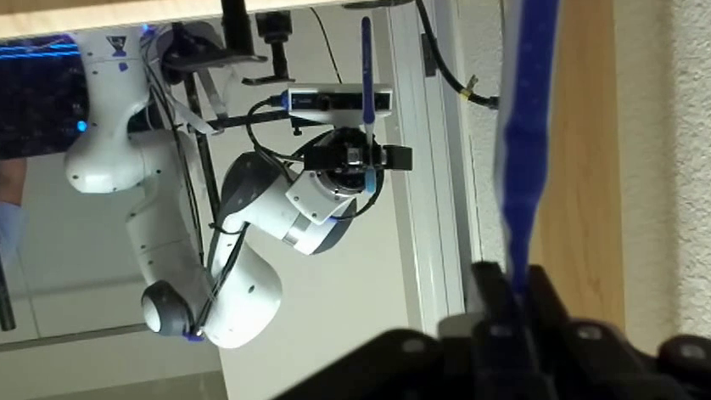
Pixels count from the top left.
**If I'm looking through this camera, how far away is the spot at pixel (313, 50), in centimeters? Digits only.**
223.4

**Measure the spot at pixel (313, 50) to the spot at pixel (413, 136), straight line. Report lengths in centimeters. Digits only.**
49.3

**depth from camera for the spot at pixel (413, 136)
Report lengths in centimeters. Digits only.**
205.6

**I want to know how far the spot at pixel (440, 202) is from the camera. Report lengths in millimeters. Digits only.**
2085

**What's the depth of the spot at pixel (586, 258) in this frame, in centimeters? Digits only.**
39.7

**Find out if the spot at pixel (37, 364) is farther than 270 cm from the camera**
yes

